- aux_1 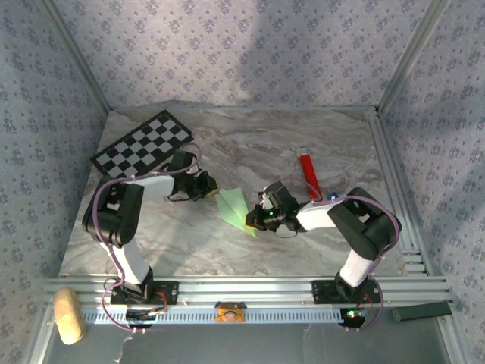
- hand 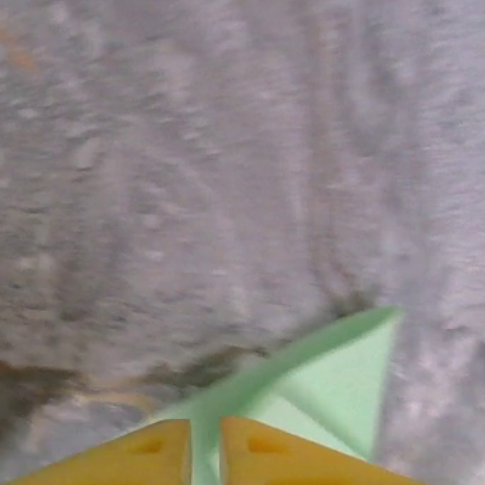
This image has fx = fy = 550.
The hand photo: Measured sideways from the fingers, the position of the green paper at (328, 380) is 3 centimetres to the right.
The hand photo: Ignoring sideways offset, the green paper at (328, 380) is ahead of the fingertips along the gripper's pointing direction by 4 centimetres.
